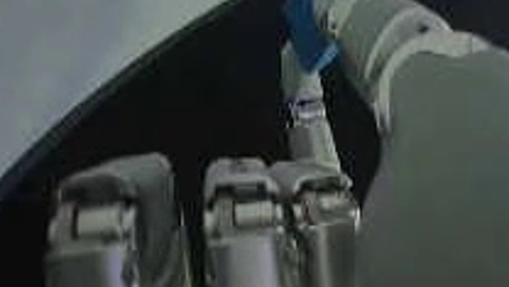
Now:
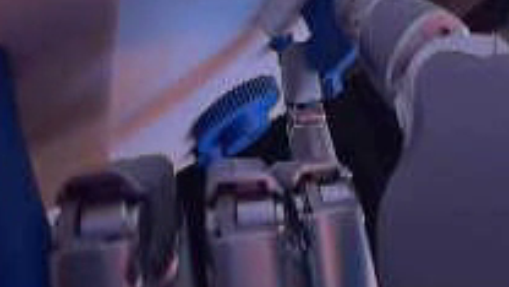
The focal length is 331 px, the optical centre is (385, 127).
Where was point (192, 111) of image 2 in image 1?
out of view
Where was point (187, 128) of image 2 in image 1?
out of view
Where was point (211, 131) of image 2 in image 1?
out of view
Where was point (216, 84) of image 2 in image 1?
out of view
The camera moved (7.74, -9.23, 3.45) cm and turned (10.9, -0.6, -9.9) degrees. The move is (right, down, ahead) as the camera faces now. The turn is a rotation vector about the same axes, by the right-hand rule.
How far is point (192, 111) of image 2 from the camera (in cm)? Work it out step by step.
Match in image 1: out of view, so can't triangulate
Depth ≈ 16.2 cm
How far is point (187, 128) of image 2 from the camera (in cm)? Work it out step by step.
Match in image 1: out of view, so can't triangulate
Depth ≈ 17.7 cm
